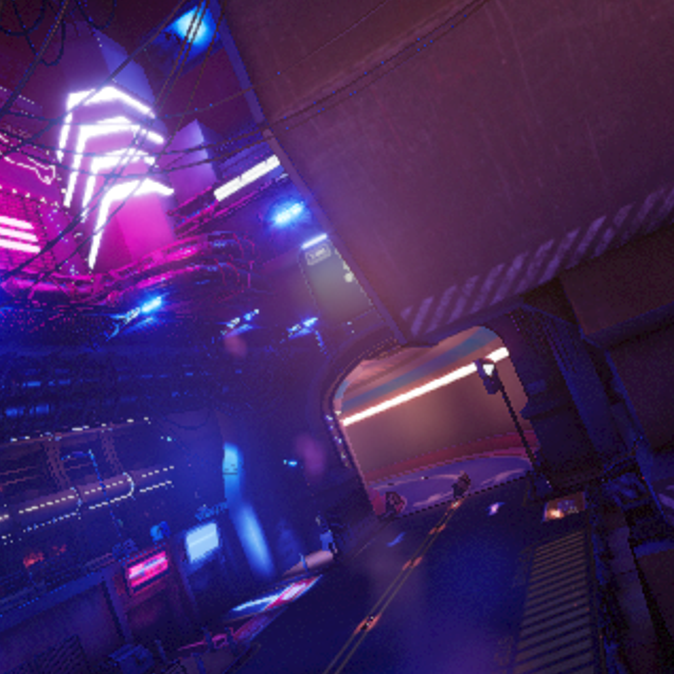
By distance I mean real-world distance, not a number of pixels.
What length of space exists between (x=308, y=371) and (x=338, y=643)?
2338 cm

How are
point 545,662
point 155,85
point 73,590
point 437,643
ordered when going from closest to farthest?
point 545,662, point 437,643, point 73,590, point 155,85

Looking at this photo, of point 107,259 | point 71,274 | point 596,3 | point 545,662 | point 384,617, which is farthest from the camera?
point 107,259

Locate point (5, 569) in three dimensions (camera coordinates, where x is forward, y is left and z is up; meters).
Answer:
(30.48, 16.09, -11.26)

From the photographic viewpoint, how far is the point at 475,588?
75.7 ft

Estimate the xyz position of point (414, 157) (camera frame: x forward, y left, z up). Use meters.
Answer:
(10.67, -1.10, 2.65)

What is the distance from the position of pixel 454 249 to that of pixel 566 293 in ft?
6.91

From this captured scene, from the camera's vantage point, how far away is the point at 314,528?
43291 millimetres

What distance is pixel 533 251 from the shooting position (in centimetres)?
1185

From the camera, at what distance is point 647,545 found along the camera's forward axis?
1157cm

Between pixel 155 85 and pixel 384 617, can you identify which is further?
pixel 155 85

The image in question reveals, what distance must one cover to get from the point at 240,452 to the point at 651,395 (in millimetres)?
30766

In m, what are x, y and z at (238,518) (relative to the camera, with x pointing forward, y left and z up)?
(37.90, 5.79, -10.52)

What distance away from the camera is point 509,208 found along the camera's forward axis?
1132 centimetres

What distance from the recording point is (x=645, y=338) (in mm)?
12114

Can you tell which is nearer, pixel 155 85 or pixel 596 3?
pixel 596 3

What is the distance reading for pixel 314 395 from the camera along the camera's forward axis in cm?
4552

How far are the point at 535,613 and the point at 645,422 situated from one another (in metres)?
9.06

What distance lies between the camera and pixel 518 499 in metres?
36.7

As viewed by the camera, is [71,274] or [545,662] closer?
[545,662]

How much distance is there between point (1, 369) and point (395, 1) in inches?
657

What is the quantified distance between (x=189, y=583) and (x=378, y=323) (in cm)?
1915

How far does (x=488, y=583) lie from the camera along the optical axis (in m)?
23.1
